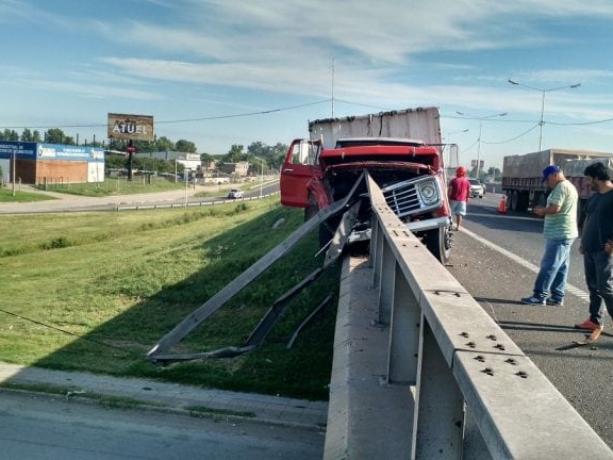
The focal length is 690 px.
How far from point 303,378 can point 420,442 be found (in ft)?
20.5

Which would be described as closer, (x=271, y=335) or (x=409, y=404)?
(x=409, y=404)

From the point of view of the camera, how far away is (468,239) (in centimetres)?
1677

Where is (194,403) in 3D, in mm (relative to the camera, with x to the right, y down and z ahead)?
(-1405, 2168, 8666)

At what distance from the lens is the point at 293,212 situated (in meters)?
26.1

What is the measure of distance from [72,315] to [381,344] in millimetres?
10350

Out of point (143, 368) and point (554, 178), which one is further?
point (143, 368)

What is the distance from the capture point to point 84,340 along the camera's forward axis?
1236 cm

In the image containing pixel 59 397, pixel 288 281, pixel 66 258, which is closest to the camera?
pixel 59 397

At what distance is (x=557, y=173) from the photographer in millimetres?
8381

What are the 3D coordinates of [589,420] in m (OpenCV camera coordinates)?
(1.94, 1.31, 4.64)

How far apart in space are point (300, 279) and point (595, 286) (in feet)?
24.4

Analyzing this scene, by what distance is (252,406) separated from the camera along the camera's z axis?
27.8 ft

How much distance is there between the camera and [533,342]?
21.6ft

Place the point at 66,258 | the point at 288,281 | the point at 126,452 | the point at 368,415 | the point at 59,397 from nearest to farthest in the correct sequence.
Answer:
1. the point at 368,415
2. the point at 126,452
3. the point at 59,397
4. the point at 288,281
5. the point at 66,258

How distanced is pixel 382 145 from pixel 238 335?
436 centimetres

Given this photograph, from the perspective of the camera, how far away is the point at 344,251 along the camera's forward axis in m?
10.3

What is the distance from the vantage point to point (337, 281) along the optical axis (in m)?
12.2

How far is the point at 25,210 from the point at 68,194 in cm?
1886

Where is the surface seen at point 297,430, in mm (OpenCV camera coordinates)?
(-100, 2250, 7706)

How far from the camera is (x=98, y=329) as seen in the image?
43.0 feet

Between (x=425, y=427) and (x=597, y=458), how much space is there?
1.36 metres

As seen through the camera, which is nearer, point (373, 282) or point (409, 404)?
point (409, 404)
